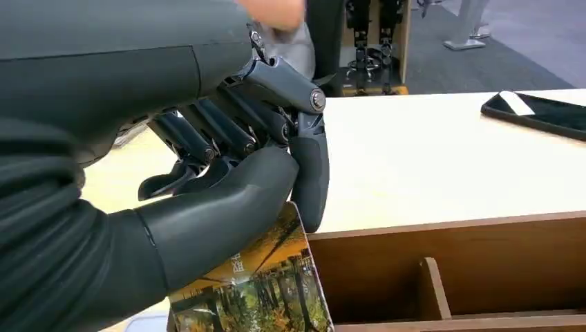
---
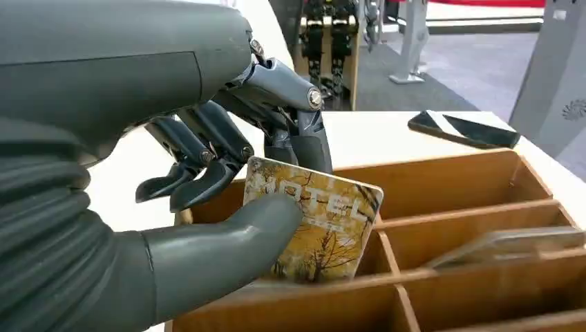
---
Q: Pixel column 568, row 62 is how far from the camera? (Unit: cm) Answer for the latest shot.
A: 108.0
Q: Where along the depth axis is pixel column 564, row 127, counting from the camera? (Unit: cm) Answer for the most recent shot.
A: 119.5
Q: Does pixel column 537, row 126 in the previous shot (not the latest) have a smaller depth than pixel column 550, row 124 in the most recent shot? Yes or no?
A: Yes
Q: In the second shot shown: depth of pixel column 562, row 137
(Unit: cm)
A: 121.6
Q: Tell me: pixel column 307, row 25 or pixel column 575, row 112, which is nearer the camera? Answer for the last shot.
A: pixel column 575, row 112
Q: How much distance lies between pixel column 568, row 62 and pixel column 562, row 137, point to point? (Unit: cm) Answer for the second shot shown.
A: 31.2
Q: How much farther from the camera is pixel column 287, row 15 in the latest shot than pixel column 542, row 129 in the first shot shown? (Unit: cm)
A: 50.8
